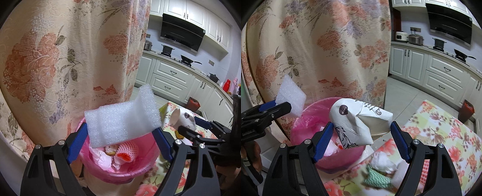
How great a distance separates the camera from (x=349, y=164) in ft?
0.762

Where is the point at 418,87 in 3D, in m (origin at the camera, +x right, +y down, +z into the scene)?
(1.053, -0.231, 1.507)

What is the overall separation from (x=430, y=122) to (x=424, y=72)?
4.483 ft

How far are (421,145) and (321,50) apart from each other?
13.16 inches

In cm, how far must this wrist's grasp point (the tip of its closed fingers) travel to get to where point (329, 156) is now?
11.8

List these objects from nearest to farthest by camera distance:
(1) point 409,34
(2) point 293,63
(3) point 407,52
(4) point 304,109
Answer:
(2) point 293,63 → (4) point 304,109 → (3) point 407,52 → (1) point 409,34

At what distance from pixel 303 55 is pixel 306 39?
56mm

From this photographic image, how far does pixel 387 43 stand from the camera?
426 mm

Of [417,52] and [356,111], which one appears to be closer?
[356,111]

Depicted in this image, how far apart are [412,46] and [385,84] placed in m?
1.230

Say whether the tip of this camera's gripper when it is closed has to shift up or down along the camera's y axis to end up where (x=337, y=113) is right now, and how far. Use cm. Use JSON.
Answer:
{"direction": "up", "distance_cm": 2.0}

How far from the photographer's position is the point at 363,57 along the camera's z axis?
383 millimetres

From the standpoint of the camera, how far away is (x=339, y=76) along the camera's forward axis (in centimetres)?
32.0

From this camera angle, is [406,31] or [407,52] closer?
[407,52]

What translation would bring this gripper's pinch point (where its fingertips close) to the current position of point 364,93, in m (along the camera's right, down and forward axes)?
(0.012, -0.068, 0.337)

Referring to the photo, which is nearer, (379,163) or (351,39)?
(379,163)

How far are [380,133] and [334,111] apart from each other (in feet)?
0.225

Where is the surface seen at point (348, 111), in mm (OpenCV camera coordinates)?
(-16, 14, 108)

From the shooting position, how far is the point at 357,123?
10.1 cm

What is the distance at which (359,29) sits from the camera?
0.299 metres

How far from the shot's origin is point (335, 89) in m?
0.355

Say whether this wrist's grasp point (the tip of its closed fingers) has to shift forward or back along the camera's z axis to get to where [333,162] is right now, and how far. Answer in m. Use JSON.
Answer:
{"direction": "forward", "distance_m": 0.041}

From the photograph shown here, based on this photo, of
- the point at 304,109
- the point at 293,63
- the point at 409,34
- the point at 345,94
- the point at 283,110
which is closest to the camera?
the point at 283,110

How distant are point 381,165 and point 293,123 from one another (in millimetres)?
312

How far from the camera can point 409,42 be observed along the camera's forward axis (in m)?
1.336

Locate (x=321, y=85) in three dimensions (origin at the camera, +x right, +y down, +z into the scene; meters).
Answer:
(-0.153, -0.055, 0.328)

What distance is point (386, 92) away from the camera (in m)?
1.540
